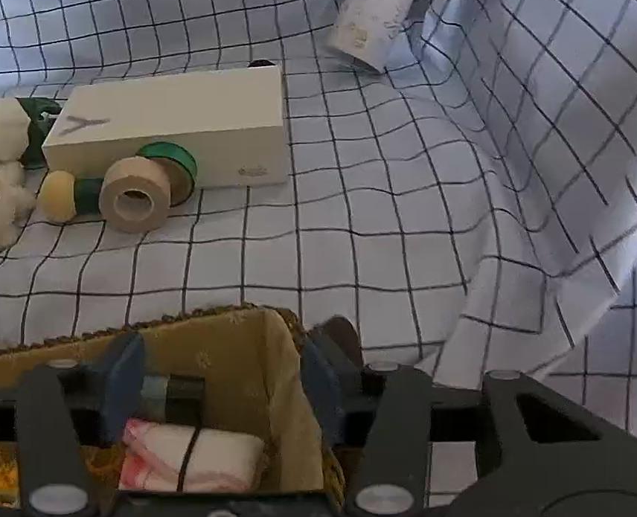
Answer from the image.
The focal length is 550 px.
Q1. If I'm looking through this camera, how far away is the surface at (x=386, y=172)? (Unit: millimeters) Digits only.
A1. 389

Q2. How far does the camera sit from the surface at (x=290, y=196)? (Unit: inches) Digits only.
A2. 15.0

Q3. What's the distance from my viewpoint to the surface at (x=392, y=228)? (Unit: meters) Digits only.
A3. 0.352

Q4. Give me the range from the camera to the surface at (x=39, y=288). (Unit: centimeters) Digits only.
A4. 31.1

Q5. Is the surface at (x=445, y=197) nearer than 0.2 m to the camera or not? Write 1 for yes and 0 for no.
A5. 0

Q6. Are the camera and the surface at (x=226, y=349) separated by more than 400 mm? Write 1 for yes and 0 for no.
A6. 0

